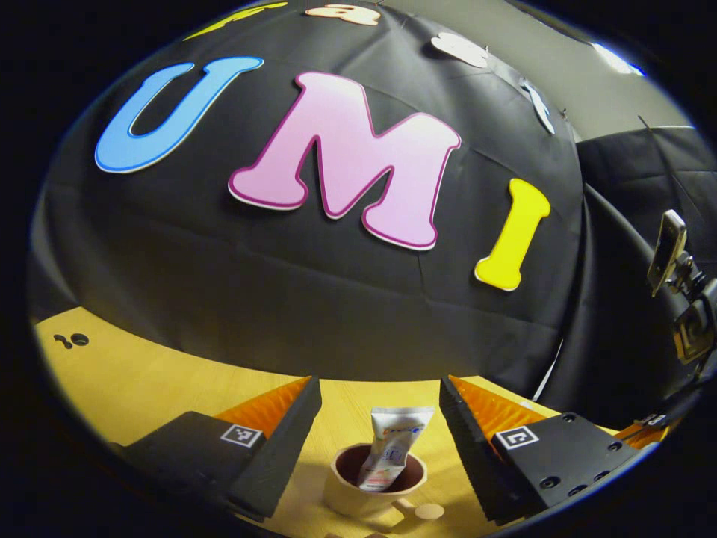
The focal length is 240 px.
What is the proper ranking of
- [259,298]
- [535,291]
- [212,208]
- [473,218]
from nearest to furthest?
1. [212,208]
2. [259,298]
3. [473,218]
4. [535,291]

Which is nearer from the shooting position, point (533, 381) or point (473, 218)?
point (473, 218)

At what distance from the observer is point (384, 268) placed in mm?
409

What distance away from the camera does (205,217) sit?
1.001 feet

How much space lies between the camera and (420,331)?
45.5cm

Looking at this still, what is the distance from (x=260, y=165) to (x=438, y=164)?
31.8 cm

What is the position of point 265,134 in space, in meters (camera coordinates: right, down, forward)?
(-0.153, -0.239, 0.300)

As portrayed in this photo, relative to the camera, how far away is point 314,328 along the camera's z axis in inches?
15.60

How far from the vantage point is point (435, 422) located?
0.31 m

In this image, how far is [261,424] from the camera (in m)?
0.08

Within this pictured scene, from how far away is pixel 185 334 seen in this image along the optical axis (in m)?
0.33

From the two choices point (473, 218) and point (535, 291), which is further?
point (535, 291)

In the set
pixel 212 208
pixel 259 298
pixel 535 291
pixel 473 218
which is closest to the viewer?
pixel 212 208

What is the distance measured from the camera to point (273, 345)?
383mm

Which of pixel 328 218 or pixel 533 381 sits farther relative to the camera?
pixel 533 381

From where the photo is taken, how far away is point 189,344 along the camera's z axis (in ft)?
1.11

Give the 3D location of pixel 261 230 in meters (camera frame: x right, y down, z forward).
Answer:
(-0.148, -0.066, 0.338)

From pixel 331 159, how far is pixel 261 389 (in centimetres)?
44.1

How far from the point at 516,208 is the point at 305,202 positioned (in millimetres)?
472

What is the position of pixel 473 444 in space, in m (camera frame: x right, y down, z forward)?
(0.046, 0.085, 0.066)

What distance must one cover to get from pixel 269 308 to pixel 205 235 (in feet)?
0.55

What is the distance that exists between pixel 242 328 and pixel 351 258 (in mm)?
230

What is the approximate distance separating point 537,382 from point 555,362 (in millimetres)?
110
